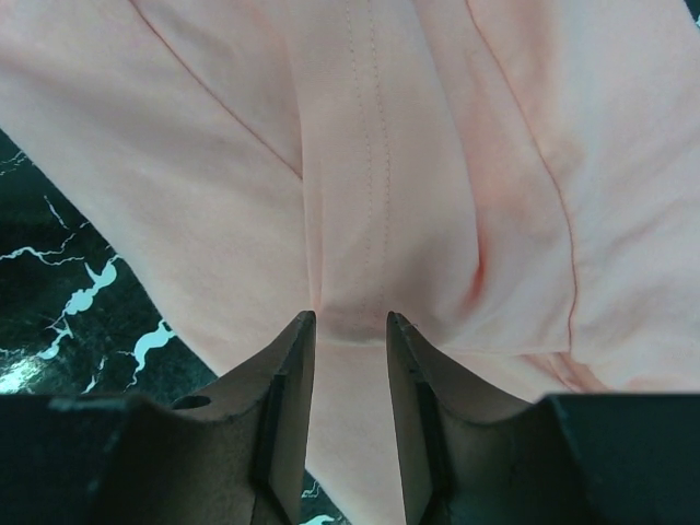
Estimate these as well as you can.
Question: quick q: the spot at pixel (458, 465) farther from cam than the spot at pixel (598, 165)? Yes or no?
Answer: no

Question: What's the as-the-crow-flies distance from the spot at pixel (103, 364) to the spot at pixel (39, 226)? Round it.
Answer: 6 cm

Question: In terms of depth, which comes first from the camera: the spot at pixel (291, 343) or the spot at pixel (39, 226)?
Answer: the spot at pixel (291, 343)

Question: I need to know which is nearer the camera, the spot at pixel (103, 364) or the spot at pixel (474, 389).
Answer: the spot at pixel (474, 389)

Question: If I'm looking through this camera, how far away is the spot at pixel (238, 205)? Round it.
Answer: 16 cm

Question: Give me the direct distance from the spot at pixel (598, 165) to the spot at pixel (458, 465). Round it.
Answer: 15 cm

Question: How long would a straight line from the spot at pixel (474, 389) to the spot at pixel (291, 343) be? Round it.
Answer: 5 cm

